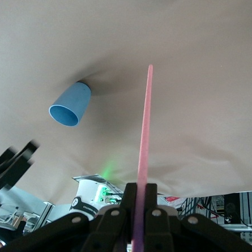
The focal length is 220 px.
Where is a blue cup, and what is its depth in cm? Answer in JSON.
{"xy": [71, 104], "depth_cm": 52.6}
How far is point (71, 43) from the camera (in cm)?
50.6
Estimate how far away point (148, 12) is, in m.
0.418
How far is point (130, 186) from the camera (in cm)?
15.0
